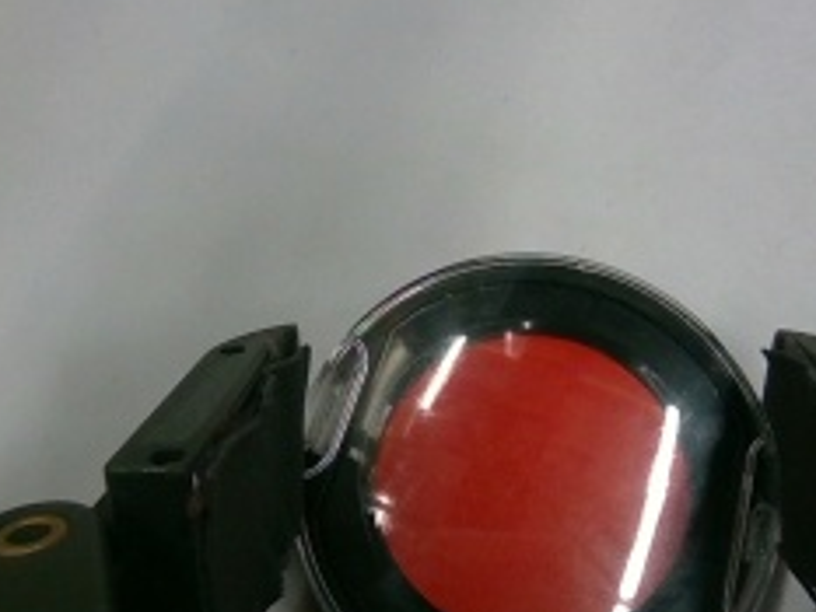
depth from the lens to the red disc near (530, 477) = 0.087 meters
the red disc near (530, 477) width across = 0.036 meters
